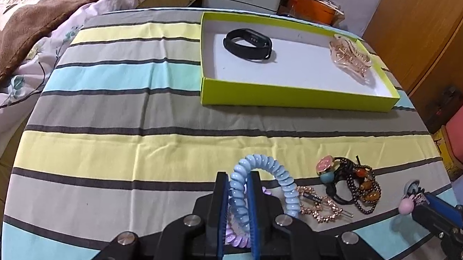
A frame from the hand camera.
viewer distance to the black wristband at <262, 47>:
0.263 meters.
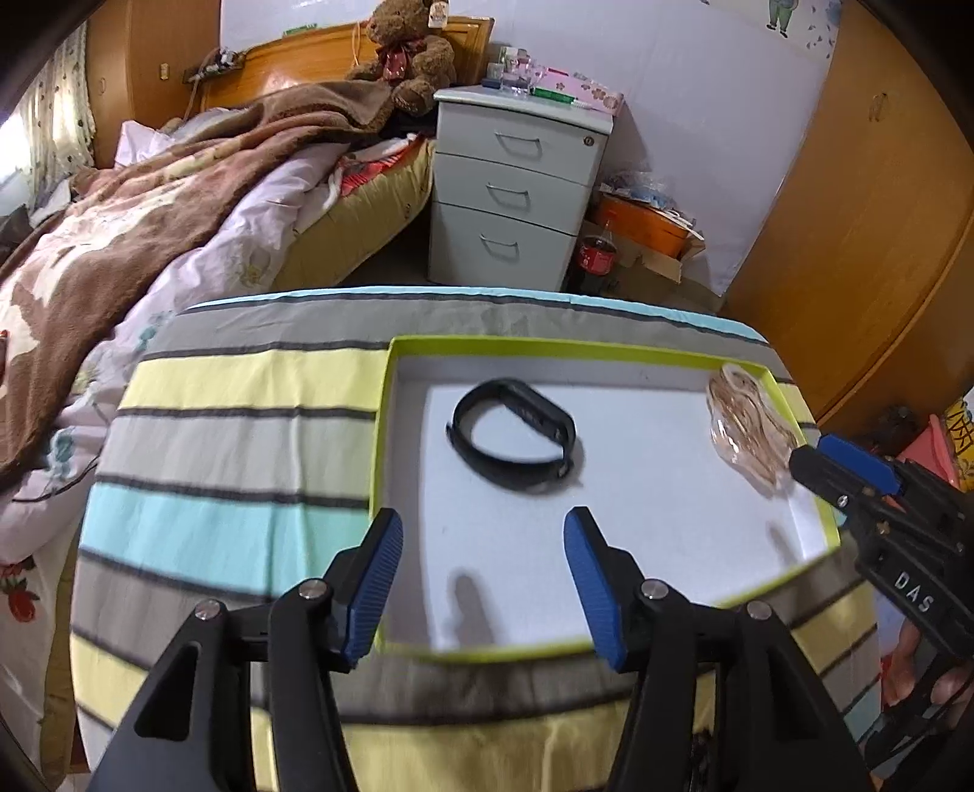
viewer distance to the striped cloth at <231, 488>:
0.162 meters.
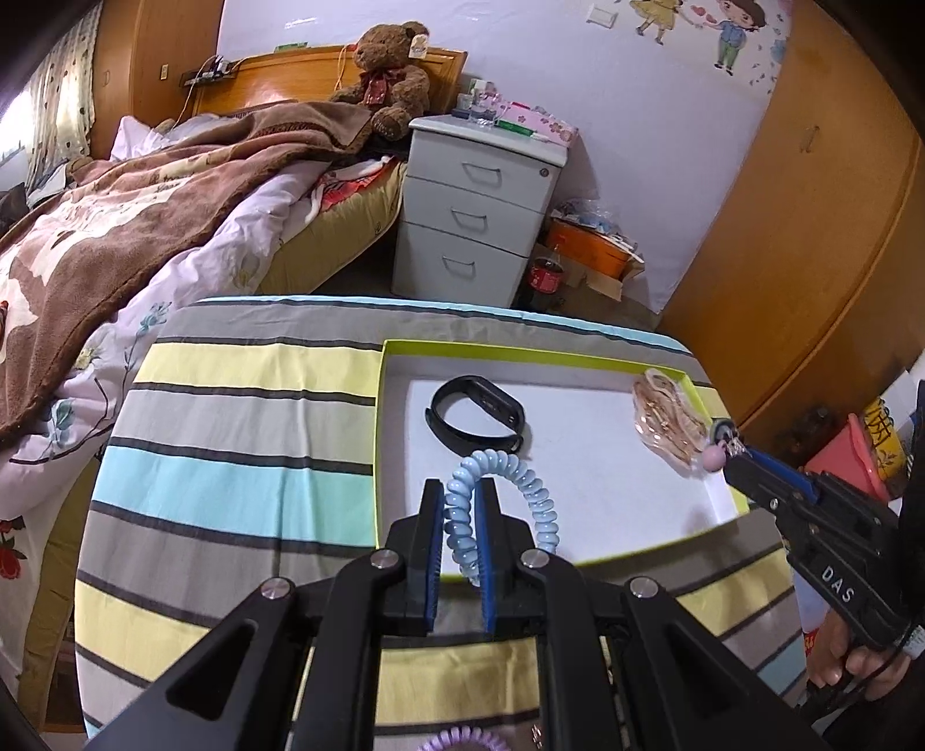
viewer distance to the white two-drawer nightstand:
0.796 meters.
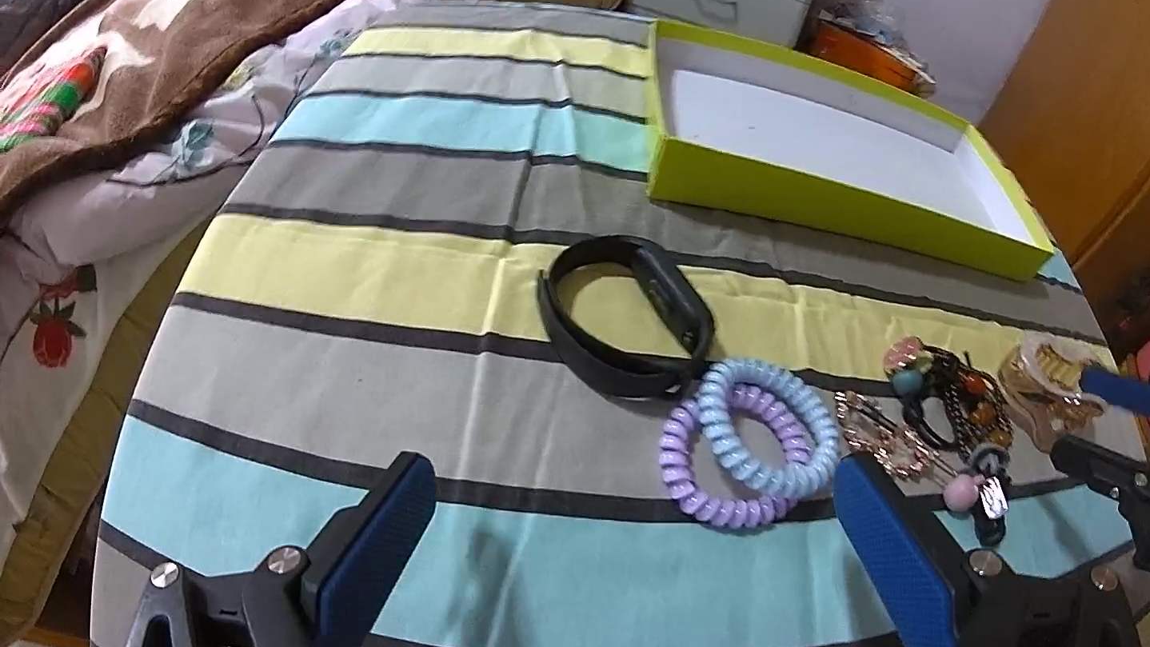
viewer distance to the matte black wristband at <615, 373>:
0.156 meters.
